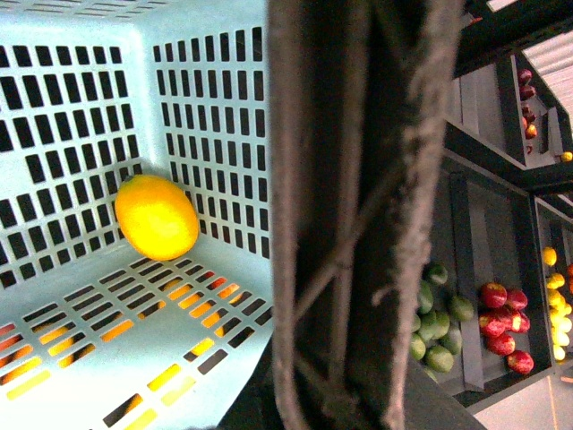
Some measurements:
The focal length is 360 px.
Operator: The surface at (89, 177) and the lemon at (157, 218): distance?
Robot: 6.7 cm.
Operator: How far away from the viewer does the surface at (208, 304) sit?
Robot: 28.0 cm.
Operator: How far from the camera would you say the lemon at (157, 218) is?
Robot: 28.1 cm.
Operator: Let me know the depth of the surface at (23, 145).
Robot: 24.7 cm.
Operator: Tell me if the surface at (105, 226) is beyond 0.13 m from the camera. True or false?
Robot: True.
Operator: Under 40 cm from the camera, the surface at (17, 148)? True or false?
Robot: True.
